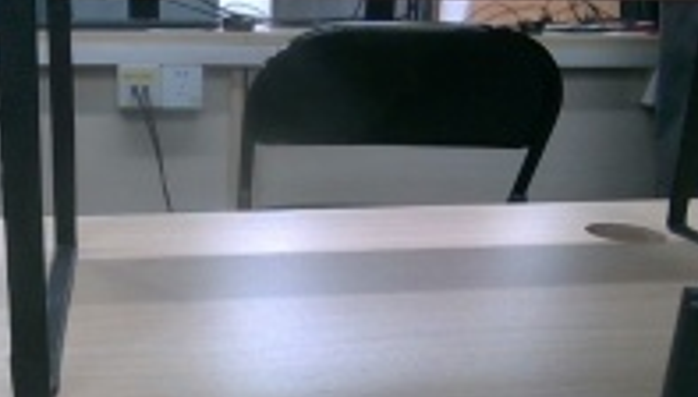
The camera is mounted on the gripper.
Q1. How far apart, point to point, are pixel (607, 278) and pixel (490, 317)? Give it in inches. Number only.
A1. 3.6

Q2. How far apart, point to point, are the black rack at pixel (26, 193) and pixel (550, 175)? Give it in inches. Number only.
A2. 59.3

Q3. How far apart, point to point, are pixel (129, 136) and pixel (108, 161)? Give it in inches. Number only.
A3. 2.3

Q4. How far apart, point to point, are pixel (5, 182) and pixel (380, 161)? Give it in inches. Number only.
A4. 47.2

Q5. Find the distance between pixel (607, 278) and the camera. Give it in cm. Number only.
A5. 38.1

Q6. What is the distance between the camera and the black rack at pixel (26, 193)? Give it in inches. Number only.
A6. 7.3

